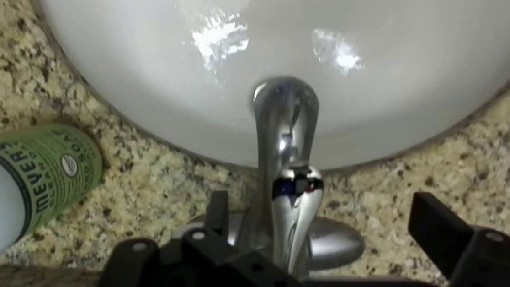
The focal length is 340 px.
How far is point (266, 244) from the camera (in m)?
0.22
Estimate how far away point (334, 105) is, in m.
0.27
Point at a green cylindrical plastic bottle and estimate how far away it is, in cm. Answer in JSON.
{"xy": [42, 177], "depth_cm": 20.1}
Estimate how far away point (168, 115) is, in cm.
27.2
